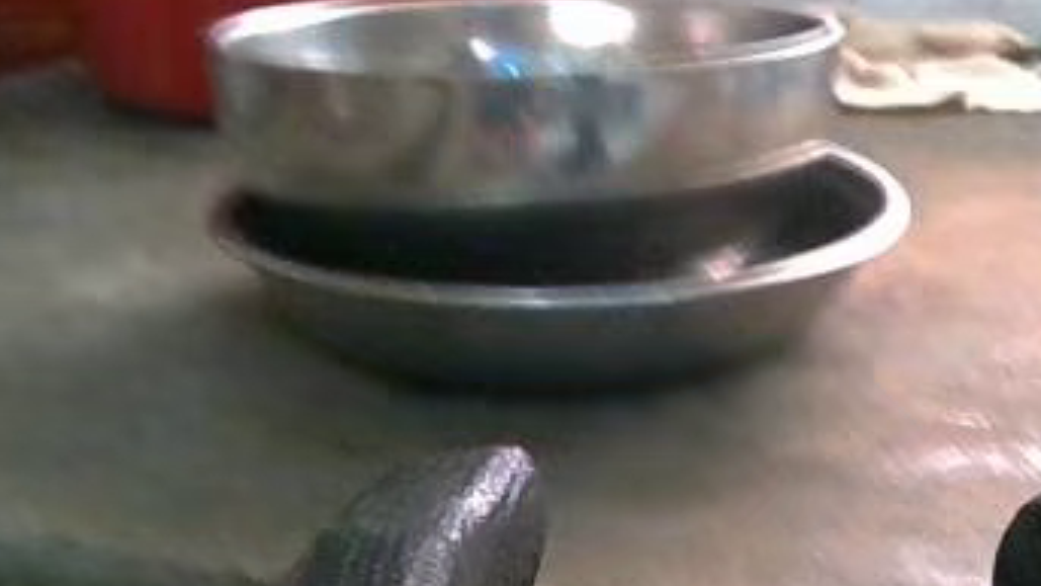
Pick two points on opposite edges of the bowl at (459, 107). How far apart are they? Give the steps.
Real size ~ 13.2 cm
Edge pixels: (220, 107), (827, 107)
Size in the image = 827 - 220 = 607 px
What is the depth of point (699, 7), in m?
0.336
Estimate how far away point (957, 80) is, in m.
0.585
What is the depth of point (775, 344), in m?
0.273
